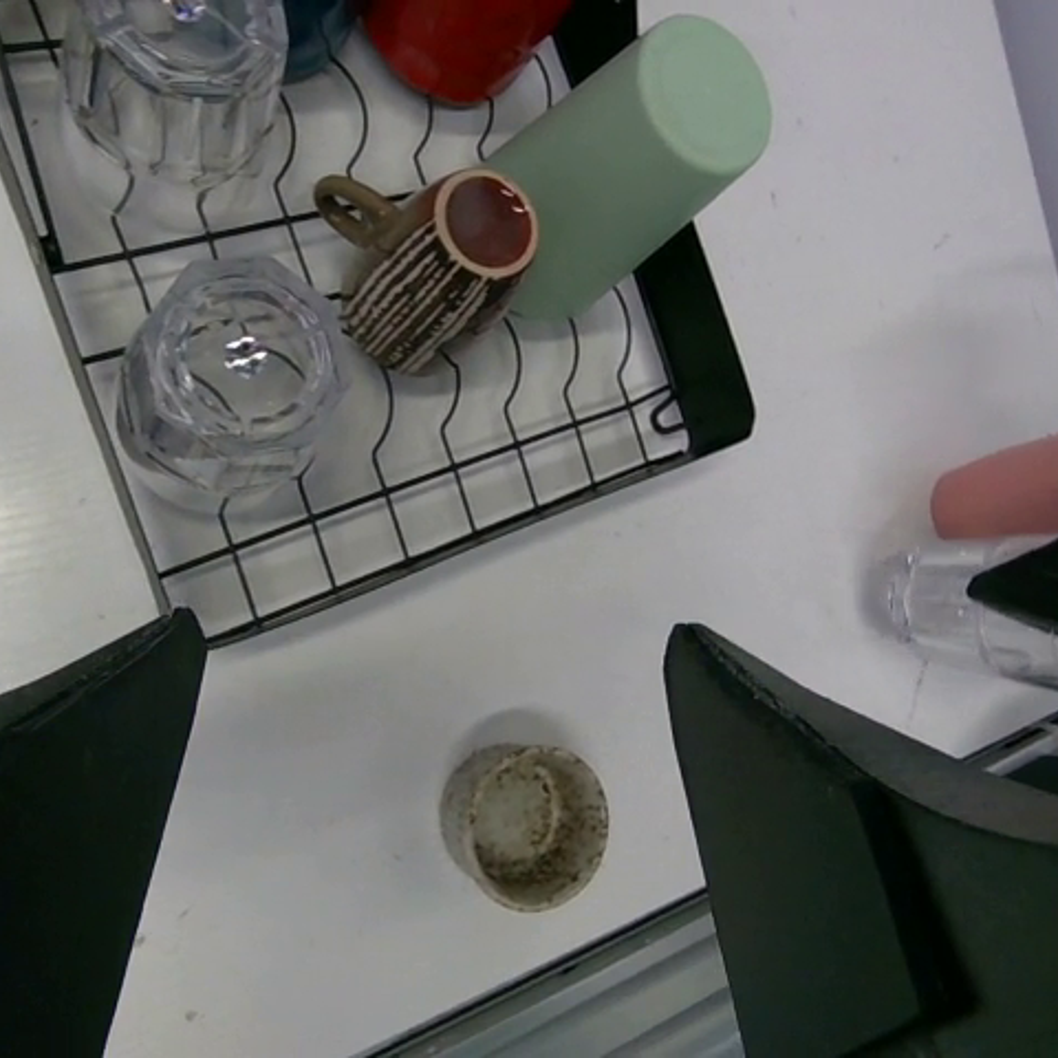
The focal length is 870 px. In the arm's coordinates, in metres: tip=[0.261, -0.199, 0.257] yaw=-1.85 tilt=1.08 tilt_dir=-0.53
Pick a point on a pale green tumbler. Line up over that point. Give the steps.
Pale green tumbler: at (618, 166)
Spot straight below the gripper: (214, 649)
Gap right in the picture ≈ 0.117 m
Gap up in the picture ≈ 0.179 m
Picture right, in the arm's axes = (cos(yaw), sin(yaw)) = (cos(-1.85), sin(-1.85)) = (-0.276, -0.961)
Picture up, in the arm's axes = (-sin(yaw), cos(yaw)) = (0.961, -0.276)
Move = gap right × picture right + gap up × picture up = 0.117 × (-0.276, -0.961) + 0.179 × (0.961, -0.276) = (0.140, -0.162) m
New position = tip + move = (0.261, -0.199) + (0.140, -0.162) = (0.401, -0.361) m
Length of the move = √(0.140² + (-0.162)²) = 0.214 m
Lined up already (within 0.02 m)? 0.214 ≥ 0.02, so no
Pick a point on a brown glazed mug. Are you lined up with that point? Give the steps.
Brown glazed mug: at (437, 270)
Spot straight below the gripper: (214, 649)
Gap right in the picture ≈ 0.057 m
Gap up in the picture ≈ 0.138 m
Picture right, in the arm's axes = (cos(yaw), sin(yaw)) = (cos(-1.85), sin(-1.85)) = (-0.276, -0.961)
Picture up, in the arm's axes = (-sin(yaw), cos(yaw)) = (0.961, -0.276)
Move = gap right × picture right + gap up × picture up = 0.057 × (-0.276, -0.961) + 0.138 × (0.961, -0.276) = (0.117, -0.093) m
New position = tip + move = (0.261, -0.199) + (0.117, -0.093) = (0.378, -0.292) m
Length of the move = √(0.117² + (-0.093)²) = 0.149 m
Lined up (within 0.02 m)? 0.149 ≥ 0.02, so no
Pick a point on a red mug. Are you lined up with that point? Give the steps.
Red mug: at (457, 49)
Spot straight below the gripper: (214, 649)
Gap right in the picture ≈ 0.081 m
Gap up in the picture ≈ 0.265 m
Picture right, in the arm's axes = (cos(yaw), sin(yaw)) = (cos(-1.85), sin(-1.85)) = (-0.276, -0.961)
Picture up, in the arm's axes = (-sin(yaw), cos(yaw)) = (0.961, -0.276)
Move = gap right × picture right + gap up × picture up = 0.081 × (-0.276, -0.961) + 0.265 × (0.961, -0.276) = (0.232, -0.151) m
New position = tip + move = (0.261, -0.199) + (0.232, -0.151) = (0.493, -0.350) m
Length of the move = √(0.232² + (-0.151)²) = 0.277 m
Lined up (within 0.02 m)? 0.277 ≥ 0.02, so no
